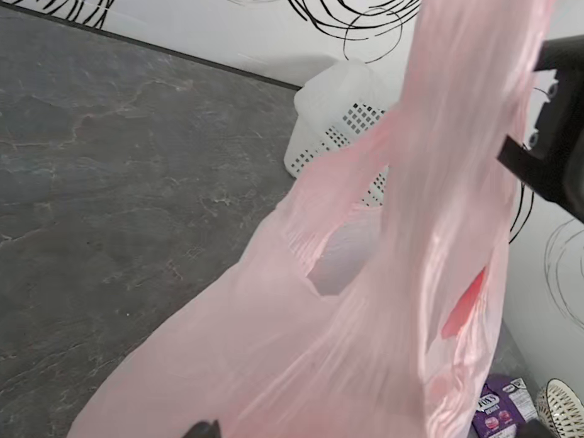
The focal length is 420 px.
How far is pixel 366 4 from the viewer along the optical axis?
2.236ft

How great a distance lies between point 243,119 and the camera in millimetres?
615

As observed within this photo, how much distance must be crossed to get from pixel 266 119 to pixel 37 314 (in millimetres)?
382

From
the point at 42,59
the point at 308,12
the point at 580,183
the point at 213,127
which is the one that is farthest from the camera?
the point at 308,12

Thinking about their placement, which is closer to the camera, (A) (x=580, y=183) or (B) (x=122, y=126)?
(A) (x=580, y=183)

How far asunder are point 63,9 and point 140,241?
0.315 metres

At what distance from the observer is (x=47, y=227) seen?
0.401 m

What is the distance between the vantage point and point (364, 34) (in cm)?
73.3

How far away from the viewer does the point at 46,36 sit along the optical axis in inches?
19.90

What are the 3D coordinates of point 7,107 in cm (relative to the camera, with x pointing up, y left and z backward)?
(9.9, 25.7, -43.9)

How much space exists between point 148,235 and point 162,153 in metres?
0.103

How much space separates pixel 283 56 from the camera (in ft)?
2.351

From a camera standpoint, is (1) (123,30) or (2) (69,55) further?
(1) (123,30)

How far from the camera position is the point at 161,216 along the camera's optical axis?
18.29 inches

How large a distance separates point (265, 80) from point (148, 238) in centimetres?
36.7

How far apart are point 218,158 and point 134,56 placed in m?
0.159

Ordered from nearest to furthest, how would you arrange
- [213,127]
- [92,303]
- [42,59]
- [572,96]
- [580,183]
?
[580,183] → [572,96] → [92,303] → [42,59] → [213,127]

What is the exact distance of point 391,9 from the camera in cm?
70.5

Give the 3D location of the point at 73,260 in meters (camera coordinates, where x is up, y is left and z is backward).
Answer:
(-0.031, 0.178, -0.398)

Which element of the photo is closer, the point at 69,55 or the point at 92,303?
the point at 92,303

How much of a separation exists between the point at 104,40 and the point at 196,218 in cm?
24.5

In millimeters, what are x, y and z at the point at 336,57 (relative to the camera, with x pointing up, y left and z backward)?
(279, -86, -758)

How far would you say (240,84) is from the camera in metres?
0.652
